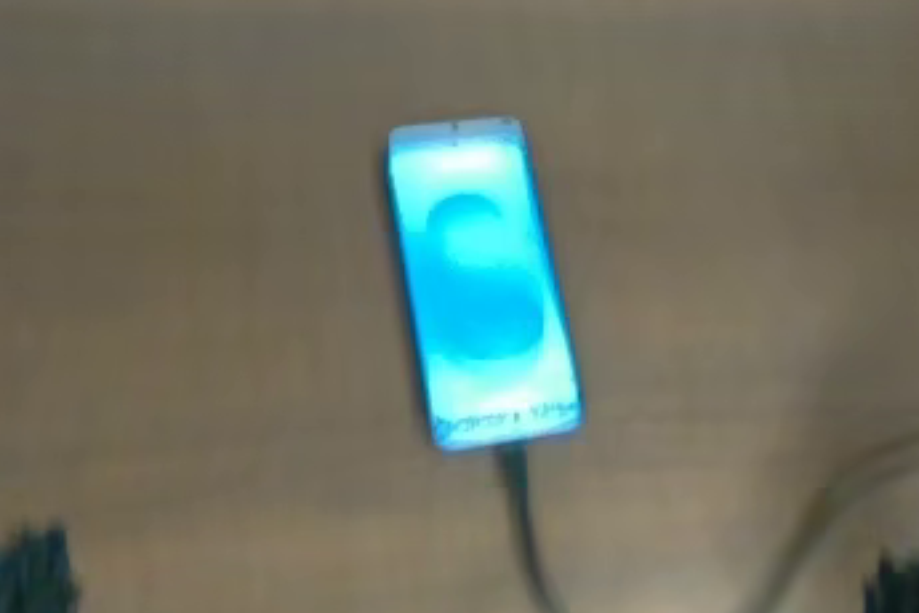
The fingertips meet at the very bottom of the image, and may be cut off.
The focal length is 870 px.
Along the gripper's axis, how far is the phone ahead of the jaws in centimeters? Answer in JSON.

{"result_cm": 29.0}

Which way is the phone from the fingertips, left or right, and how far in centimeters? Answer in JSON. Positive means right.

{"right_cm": 0.4}

